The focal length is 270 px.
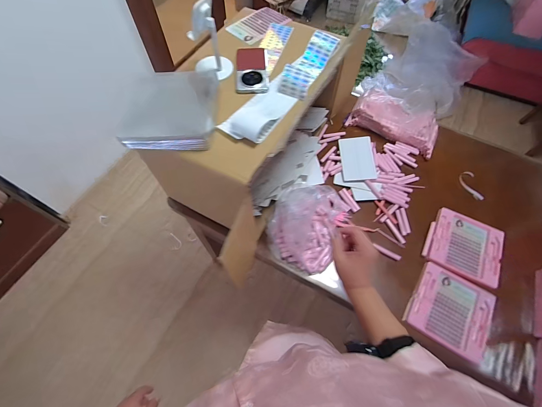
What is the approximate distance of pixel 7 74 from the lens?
55.35 inches

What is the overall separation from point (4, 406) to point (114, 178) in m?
1.343

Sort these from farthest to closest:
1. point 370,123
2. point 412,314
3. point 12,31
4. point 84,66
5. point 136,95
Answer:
point 136,95
point 84,66
point 12,31
point 370,123
point 412,314

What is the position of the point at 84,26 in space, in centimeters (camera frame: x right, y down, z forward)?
(-103.4, -98.4, 148.8)

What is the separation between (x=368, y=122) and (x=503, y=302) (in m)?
0.713

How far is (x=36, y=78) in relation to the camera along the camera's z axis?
1482 mm

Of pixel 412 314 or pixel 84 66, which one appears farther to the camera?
pixel 84 66

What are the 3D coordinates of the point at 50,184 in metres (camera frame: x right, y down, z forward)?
(-1.350, -0.116, 1.641)

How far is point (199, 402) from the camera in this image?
422 millimetres

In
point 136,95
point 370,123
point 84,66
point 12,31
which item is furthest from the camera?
point 136,95

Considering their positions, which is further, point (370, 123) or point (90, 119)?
point (90, 119)

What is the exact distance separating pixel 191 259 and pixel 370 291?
4.459 ft

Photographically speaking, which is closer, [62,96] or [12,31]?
[12,31]

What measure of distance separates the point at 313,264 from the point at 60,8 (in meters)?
1.825

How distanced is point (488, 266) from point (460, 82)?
189.5 cm

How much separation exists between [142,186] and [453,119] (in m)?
2.614

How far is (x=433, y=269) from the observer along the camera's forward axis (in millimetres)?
789

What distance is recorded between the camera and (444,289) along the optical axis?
0.776m

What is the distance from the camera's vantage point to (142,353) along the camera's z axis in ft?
4.639

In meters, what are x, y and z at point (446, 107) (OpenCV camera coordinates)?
(1.440, -0.788, 2.203)

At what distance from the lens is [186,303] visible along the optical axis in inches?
60.97

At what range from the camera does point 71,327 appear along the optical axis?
60.12 inches

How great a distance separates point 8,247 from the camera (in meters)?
1.489
